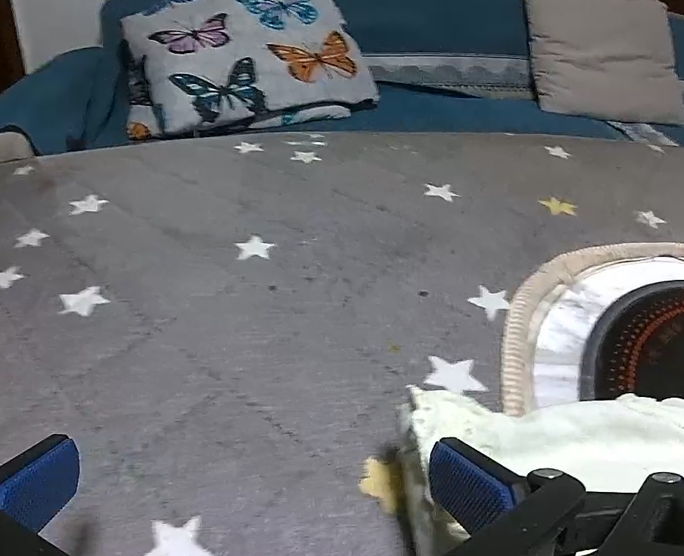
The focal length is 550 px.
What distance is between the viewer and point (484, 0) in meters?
1.591

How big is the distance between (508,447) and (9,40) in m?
2.108

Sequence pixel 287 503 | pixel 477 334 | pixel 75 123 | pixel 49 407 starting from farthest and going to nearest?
pixel 75 123 → pixel 477 334 → pixel 49 407 → pixel 287 503

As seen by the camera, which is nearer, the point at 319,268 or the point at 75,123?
the point at 319,268

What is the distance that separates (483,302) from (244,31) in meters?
1.332

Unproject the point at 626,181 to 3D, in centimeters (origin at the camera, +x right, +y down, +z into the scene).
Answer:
(23.9, -8.1, 40.7)

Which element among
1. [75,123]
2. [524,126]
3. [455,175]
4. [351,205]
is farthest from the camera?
[524,126]

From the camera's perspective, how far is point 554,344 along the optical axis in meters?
0.257

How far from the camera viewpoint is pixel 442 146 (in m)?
0.445

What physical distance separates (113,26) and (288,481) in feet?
5.580

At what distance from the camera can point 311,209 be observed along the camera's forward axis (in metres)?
0.355

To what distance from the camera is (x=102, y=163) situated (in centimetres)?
43.3

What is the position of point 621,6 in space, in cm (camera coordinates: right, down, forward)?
(98.1, -91.7, 152.3)

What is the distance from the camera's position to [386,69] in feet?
5.429

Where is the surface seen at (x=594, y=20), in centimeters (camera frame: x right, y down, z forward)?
(86.1, -84.2, 153.0)

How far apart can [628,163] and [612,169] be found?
0.029 meters

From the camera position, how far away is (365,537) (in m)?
0.171

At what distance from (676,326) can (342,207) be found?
22.2 centimetres

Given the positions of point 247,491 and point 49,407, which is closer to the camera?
point 247,491

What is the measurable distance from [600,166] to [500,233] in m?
0.173

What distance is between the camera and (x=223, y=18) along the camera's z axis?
1377mm

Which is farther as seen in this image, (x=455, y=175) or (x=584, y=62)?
(x=584, y=62)

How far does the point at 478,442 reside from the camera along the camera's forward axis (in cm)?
16.5
